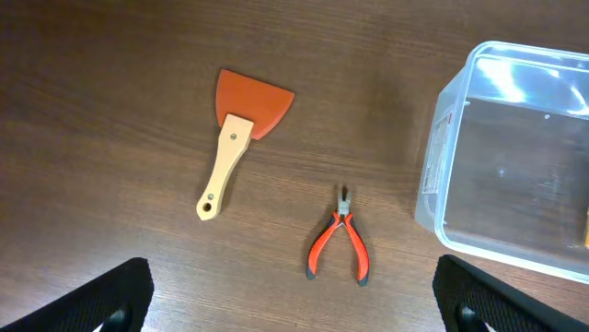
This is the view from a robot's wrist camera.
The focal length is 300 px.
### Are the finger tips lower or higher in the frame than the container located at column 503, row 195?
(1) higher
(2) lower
2

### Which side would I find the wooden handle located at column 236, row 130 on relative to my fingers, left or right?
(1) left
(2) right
1

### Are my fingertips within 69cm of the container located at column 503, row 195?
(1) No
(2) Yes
2

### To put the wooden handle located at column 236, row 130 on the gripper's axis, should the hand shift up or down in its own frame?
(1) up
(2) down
2

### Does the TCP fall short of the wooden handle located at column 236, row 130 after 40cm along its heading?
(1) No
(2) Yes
1

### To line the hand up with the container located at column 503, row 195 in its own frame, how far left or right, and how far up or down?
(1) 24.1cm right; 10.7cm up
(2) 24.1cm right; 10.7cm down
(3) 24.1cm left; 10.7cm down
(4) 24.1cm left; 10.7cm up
2

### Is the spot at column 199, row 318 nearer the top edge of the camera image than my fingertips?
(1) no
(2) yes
1

